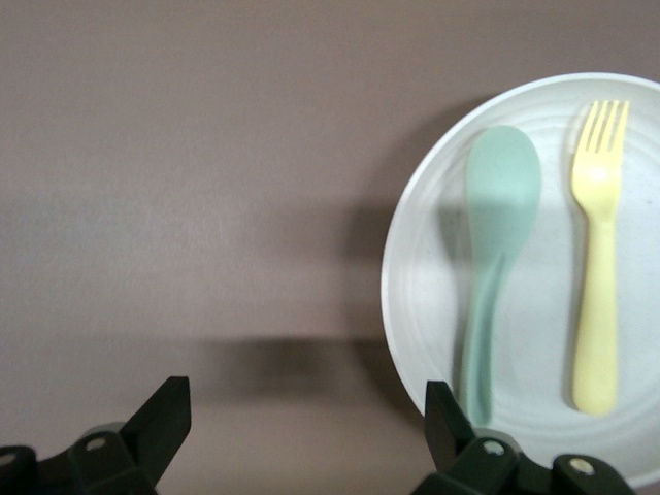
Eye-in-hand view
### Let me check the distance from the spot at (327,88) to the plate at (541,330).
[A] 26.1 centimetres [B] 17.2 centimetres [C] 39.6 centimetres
B

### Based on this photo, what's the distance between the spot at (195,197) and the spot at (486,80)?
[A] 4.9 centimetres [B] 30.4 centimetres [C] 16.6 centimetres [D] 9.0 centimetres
C

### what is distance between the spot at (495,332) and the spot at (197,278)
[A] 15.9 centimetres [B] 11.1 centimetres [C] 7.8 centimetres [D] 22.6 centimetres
A

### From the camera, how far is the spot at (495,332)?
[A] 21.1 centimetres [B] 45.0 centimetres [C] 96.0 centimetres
A

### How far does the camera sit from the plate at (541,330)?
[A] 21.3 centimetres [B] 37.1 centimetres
A

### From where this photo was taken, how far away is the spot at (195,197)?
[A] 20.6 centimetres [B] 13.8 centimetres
A

